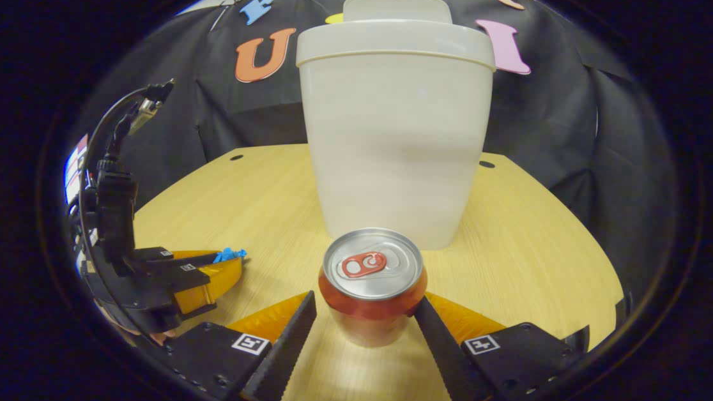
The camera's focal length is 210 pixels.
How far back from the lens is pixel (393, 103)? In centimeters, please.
That's 17cm.
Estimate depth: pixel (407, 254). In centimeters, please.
Roughly 12cm from the viewpoint.
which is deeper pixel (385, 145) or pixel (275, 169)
The more distant is pixel (275, 169).
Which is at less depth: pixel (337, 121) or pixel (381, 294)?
Going with pixel (381, 294).
